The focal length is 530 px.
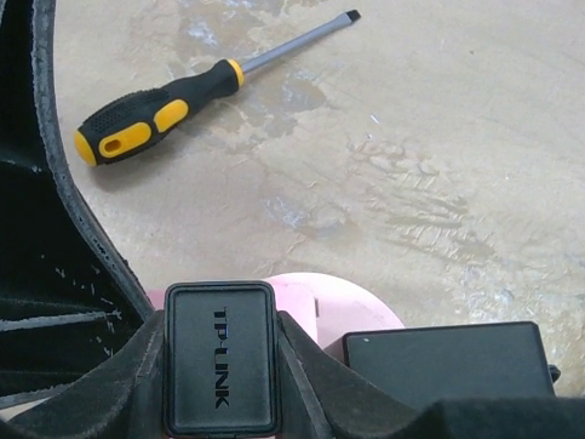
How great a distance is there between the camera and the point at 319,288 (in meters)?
0.24

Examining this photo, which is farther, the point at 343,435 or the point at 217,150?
the point at 217,150

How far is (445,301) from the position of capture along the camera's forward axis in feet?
0.92

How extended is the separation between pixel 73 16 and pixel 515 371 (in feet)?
1.02

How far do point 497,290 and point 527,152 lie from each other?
0.298 ft

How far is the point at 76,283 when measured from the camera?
0.13 meters

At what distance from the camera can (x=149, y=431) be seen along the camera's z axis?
0.288 feet

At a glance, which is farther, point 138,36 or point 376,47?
point 376,47

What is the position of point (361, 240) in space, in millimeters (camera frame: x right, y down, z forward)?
(36, 12, 288)

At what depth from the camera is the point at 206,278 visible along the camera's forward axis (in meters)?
0.27

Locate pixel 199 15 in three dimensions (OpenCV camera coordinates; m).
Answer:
(-0.060, -0.131, 0.336)

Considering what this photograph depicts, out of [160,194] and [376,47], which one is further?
[376,47]

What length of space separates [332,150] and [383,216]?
48 mm

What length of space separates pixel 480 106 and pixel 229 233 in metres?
0.17

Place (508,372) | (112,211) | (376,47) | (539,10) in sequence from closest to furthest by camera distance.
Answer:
1. (508,372)
2. (112,211)
3. (376,47)
4. (539,10)

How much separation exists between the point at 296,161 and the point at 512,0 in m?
0.20

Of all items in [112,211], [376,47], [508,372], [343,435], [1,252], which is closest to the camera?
[343,435]

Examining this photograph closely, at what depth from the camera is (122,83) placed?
307mm

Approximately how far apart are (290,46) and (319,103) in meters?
0.04

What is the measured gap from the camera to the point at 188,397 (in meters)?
0.11

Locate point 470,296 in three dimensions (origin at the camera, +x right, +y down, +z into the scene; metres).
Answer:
(0.091, 0.040, 0.284)

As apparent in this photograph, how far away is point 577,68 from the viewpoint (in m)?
0.36

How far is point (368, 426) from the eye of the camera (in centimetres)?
7.3
